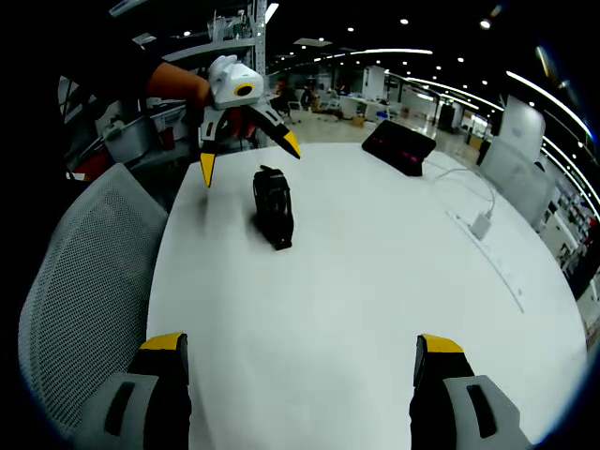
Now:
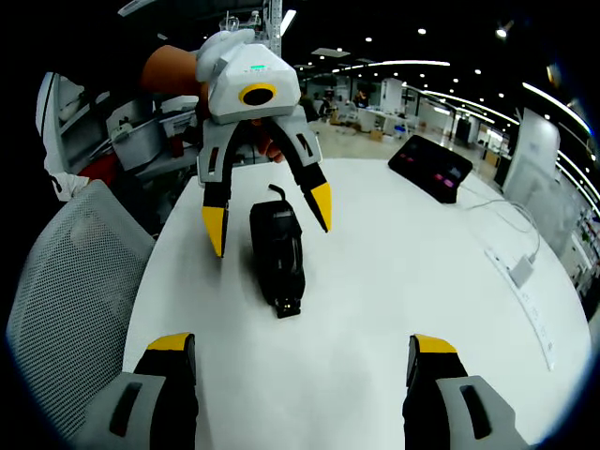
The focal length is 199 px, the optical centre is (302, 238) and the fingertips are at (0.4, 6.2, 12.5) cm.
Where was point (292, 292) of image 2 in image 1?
[286, 229]
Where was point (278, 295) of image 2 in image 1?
[275, 234]
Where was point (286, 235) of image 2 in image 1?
[279, 188]
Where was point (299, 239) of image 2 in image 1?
[288, 193]
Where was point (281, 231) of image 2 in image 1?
[276, 185]
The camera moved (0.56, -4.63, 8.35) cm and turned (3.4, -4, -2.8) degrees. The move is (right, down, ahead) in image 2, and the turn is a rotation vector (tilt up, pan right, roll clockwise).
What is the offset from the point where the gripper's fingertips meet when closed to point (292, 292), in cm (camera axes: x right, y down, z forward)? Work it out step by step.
Same point in image 1: (286, 229)
Lens distortion: small
With the camera's turn undone = (286, 229) rotated by (-3.4, 4, 2.8) degrees = (300, 240)
Parallax in y = 240 - 292 = -52 px
Pixels from centre = 240 - 238 = 2 px
Depth = (focal length × move down - pixels from centre × move ahead) / parallax = (199 × (-4.63) - 2 × 8.35) / (-52) = (-921.37 - 16.7) / (-52) = -938.07 / (-52) = 18.0 cm
Right of the camera ≈ -1.0 cm
Down from the camera ≈ 5.1 cm
From the fingertips = (right, down, depth) - fingertips = (-1.0, 5.1, 18.0) - (0.4, 6.2, 12.5) = (-1.4, -1.1, 5.5) cm
Would the fingertips close on that exact spot? no
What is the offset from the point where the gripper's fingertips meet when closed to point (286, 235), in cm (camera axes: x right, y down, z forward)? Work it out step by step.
Same point in image 1: (279, 188)
Lens distortion: too large to triangulate
Estimated depth ≈ 17.4 cm
Right of the camera = (x - centre x) × depth / focal length = (286 - 302) × 17.4 / 199 = -1.4 cm
Down from the camera = (y - centre y) × depth / focal length = (235 - 238) × 17.4 / 199 = -0.3 cm
From the fingertips = (right, down, depth) - fingertips = (-1.4, -0.3, 17.4) - (0.4, 6.2, 12.5) = (-1.8, -6.5, 4.9) cm
Would the fingertips close on that exact spot? no
